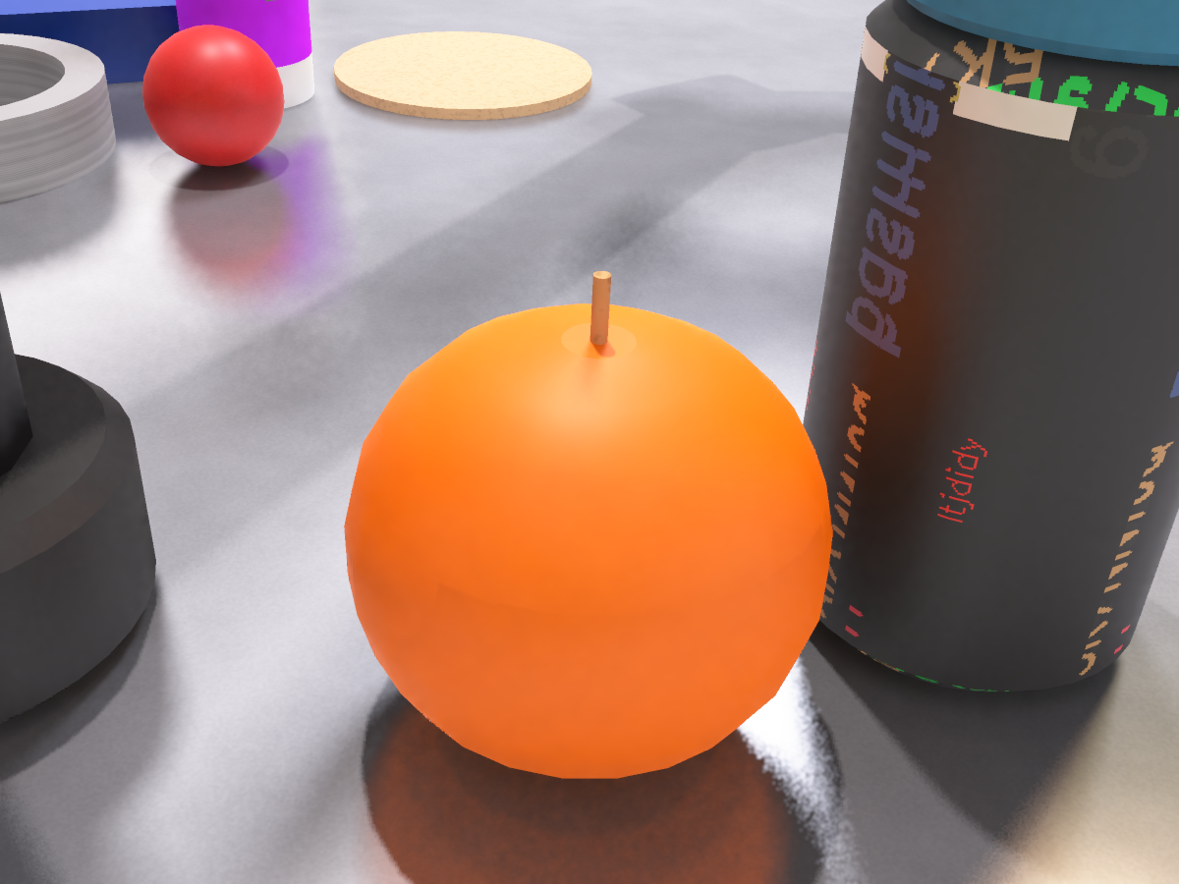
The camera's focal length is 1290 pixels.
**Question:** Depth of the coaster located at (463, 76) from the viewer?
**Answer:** The camera is separated from the coaster located at (463, 76) by 49 centimeters.

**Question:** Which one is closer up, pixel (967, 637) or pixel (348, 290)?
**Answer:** Checking pixel (967, 637) against pixel (348, 290), the one with less depth is pixel (967, 637).

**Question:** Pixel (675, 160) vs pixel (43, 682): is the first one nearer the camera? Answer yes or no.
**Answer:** no

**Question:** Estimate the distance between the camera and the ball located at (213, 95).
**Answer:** The estimated depth of the ball located at (213, 95) from the camera is 38 centimeters.

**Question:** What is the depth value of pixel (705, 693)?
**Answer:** Seen from the camera, pixel (705, 693) lies at a depth of 17 centimeters.

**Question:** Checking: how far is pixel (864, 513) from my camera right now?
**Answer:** The depth of pixel (864, 513) is 21 centimeters.

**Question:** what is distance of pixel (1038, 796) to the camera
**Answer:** Measured from the camera, pixel (1038, 796) is 20 centimeters away.

